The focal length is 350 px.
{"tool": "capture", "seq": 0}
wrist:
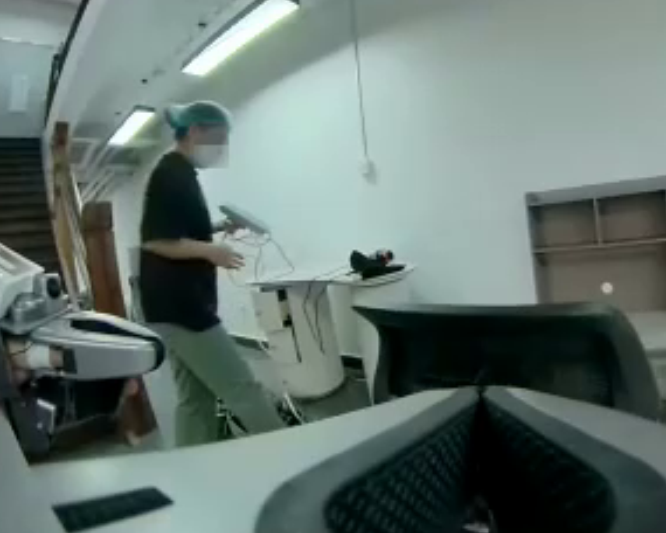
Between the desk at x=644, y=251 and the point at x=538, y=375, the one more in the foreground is the point at x=538, y=375.
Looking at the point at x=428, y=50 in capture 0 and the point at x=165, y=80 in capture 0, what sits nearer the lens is the point at x=428, y=50 in capture 0.
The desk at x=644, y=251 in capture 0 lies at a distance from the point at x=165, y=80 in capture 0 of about 4.35 m.
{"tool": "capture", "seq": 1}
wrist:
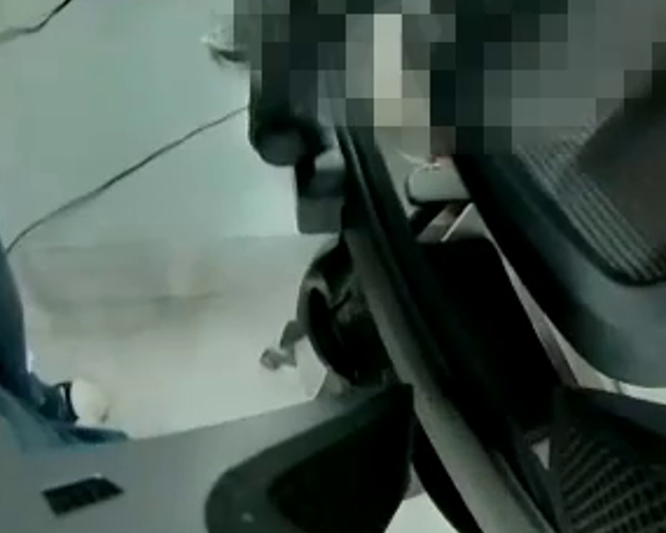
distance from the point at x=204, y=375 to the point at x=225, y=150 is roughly 0.72 m
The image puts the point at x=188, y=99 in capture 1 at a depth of 1.30 m.
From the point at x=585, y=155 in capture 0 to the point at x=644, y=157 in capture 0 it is 0.28 m.
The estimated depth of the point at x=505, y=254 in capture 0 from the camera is 1.66 m.
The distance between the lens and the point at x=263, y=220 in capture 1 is 1.19 m.
